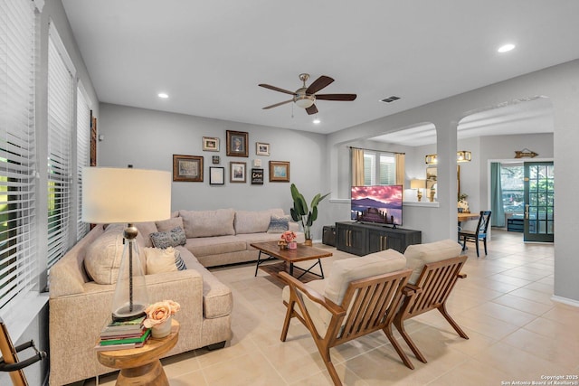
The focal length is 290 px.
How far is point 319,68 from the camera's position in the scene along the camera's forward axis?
10.9 ft

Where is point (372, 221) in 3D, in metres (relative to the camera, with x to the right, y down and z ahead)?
(1.62, 0.57, 5.62)

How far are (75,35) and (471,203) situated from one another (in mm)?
8811

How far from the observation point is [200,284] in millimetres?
2168

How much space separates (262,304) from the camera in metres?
3.17

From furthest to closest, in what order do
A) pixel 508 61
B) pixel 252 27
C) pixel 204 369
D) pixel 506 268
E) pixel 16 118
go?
pixel 506 268
pixel 508 61
pixel 252 27
pixel 204 369
pixel 16 118

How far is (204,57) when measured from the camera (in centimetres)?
308

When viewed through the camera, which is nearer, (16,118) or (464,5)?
(16,118)

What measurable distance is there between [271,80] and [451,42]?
2.02 meters

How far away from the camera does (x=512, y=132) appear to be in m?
7.17

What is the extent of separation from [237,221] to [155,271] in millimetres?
3104

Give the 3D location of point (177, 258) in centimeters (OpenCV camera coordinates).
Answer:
(-101, 59, 260)

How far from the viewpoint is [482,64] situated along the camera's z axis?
3188 millimetres

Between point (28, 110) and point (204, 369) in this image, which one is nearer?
point (28, 110)

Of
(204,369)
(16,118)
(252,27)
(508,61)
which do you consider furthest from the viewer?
(508,61)

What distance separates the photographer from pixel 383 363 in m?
2.08

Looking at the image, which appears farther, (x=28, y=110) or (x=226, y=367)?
(x=226, y=367)

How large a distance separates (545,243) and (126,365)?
8300mm

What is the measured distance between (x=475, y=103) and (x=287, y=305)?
3.69 metres

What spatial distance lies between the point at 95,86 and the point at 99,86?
0.20 feet

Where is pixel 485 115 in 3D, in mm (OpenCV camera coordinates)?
(3802, -1510, 5566)

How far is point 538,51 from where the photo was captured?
2893 millimetres

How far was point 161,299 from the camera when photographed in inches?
79.5
